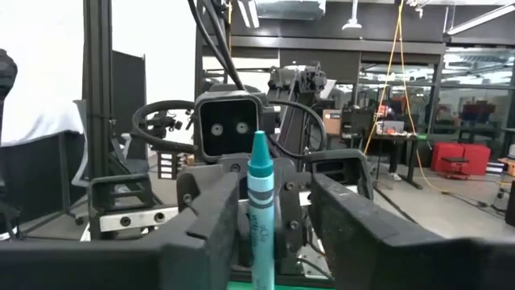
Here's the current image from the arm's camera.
depth to the blue crayon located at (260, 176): 9 centimetres
the blue crayon L-R distance from jaws: 1 centimetre to the left
